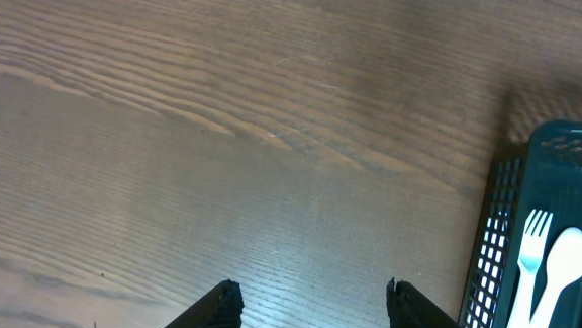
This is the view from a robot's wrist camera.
**Tell me the sideways distance I'd have to cover to line up with the container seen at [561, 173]. I need it in cm.**
Right 23.2 centimetres.

**Tell me the sideways distance I'd have to cover to line up with the white spoon. I need it in cm.**
Right 23.6 centimetres.

**Tell me the sideways distance I'd have to cover to line up with the fork. I need it in cm.**
Right 20.8 centimetres.

**What's the distance from my viewpoint to the fork? I need it in cm.**
30.1 centimetres.

**What forward advance puts the fingertips level with the white spoon? I need it in cm.**
16.7 centimetres.

